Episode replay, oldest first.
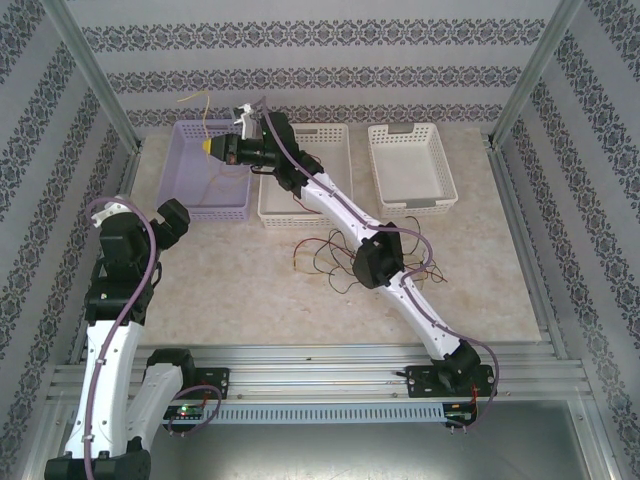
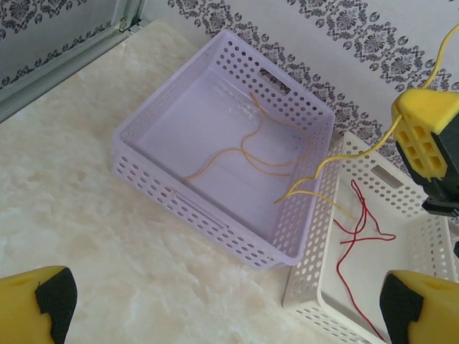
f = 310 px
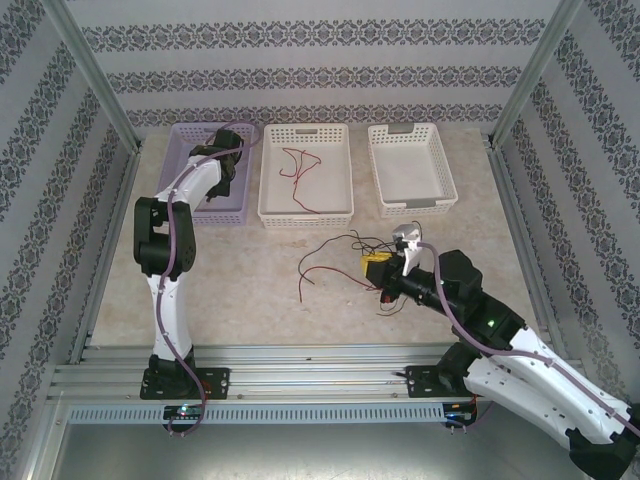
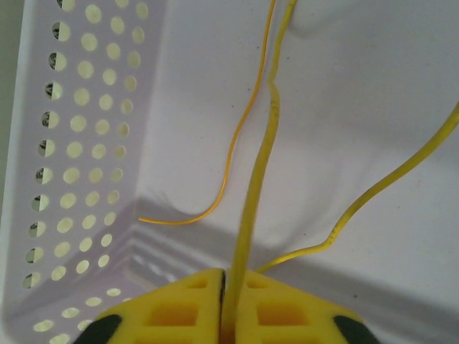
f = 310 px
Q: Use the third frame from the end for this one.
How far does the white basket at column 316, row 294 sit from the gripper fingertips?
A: My estimate: 29.2 centimetres.
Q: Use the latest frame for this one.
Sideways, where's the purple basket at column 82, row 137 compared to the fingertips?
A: 8.0 centimetres to the left.
